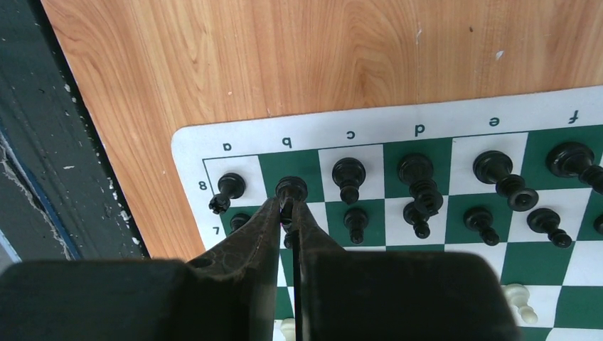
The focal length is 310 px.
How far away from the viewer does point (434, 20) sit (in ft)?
0.472

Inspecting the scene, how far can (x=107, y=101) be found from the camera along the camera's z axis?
7.39 inches

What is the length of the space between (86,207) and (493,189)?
0.281 m

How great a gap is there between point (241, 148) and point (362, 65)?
85 millimetres

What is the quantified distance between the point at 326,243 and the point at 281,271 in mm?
151

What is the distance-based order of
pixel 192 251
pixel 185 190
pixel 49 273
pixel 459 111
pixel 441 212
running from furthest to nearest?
1. pixel 192 251
2. pixel 185 190
3. pixel 441 212
4. pixel 459 111
5. pixel 49 273

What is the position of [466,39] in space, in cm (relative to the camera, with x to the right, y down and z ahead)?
(8.1, -6.2, 14.6)

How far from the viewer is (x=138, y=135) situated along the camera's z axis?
0.195m

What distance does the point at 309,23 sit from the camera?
0.500 feet

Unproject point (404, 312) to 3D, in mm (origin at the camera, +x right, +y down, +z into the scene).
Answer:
(10, 14, 30)

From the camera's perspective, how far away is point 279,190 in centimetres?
16.5

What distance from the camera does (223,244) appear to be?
0.300 ft

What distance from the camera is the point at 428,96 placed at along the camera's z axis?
16.0cm

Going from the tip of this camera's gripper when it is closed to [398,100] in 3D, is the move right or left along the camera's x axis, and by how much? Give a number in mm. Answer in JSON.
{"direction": "right", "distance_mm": 59}

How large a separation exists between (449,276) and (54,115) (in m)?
0.246

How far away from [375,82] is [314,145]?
0.048 meters

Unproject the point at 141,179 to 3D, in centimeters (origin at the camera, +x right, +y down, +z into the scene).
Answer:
(-10.9, 0.7, 21.1)

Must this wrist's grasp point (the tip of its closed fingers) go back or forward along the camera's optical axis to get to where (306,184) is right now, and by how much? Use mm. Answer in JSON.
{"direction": "forward", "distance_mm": 26}

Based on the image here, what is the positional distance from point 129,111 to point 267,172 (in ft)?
0.308

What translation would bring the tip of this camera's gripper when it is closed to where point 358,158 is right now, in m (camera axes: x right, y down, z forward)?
(0.041, -0.024, 0.030)

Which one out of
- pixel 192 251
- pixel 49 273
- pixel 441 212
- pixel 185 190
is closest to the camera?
pixel 49 273

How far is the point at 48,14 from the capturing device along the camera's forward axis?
0.555 feet

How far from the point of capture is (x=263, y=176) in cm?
19.4

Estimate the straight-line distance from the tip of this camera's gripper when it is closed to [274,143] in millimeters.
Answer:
48

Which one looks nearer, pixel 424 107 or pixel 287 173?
pixel 424 107
